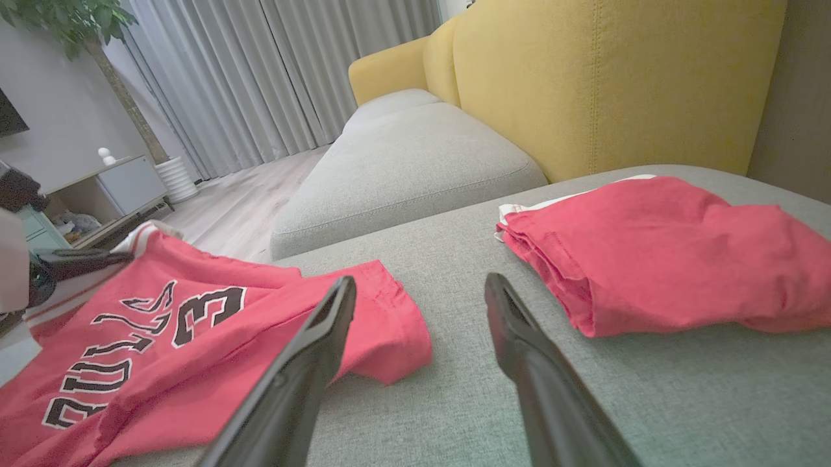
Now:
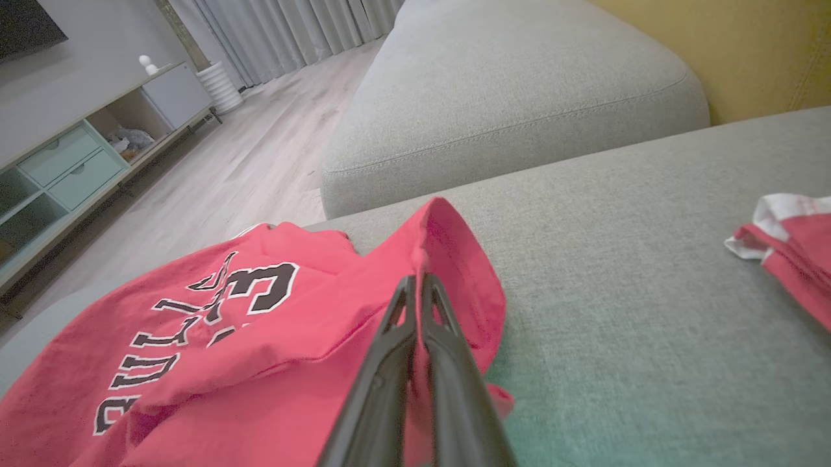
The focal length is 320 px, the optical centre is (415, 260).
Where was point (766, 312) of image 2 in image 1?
[504, 260]
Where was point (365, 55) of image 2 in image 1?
[318, 156]
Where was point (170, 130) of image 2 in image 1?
[119, 216]
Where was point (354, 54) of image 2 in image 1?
[308, 155]
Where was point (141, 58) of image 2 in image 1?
[101, 150]
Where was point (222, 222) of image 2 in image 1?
hidden
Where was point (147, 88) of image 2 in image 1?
[102, 177]
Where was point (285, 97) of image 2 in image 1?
[241, 189]
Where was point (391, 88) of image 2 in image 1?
[331, 175]
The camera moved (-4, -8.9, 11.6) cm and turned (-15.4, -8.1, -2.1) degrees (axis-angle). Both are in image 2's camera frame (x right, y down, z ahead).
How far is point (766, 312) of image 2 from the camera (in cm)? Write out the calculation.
Match in image 1: (504, 260)
Lens distortion: too large to triangulate
Depth ≈ 13.2 cm
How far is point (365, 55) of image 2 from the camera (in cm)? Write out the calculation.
Match in image 1: (318, 156)
Lens distortion: small
Corrected for the turn = (318, 156) rotated by (15.4, 8.1, 2.1) degrees = (362, 51)
Parallax in y = 51 − 55 = -4 px, too small to triangulate
Depth ≈ 263.1 cm
